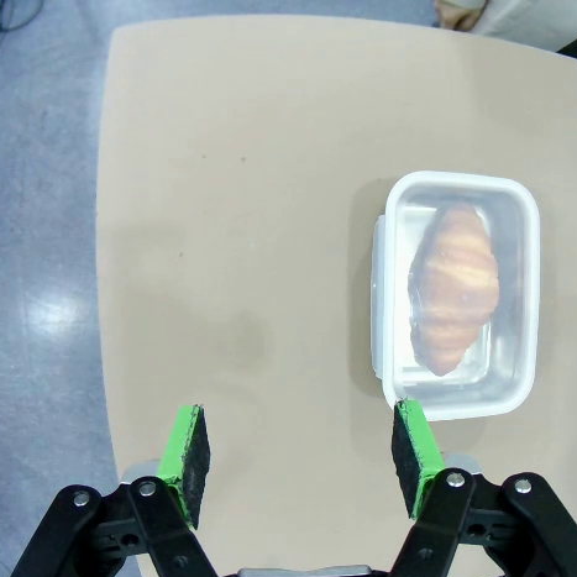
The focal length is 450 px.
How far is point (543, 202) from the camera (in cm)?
39.8
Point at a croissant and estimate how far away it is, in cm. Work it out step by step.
Location: (454, 281)
Edge pixels: (450, 208), (457, 365)
Span in the image = sqrt((457 - 450)**2 + (365 - 208)**2) = 157 px
Real span ~ 13.6 cm
Distance from the camera = focal length * real span / span in the image = 450 * 13.6 / 157 = 39.0 cm
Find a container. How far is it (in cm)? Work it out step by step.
Location: (492, 379)
Edge pixels: (455, 173), (455, 418)
Span in the image = 418 - 173 = 245 px
Real span ~ 20.9 cm
Distance from the camera = focal length * real span / span in the image = 450 * 20.9 / 245 = 38.4 cm
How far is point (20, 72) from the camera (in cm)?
107.4
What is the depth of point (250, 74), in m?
0.354
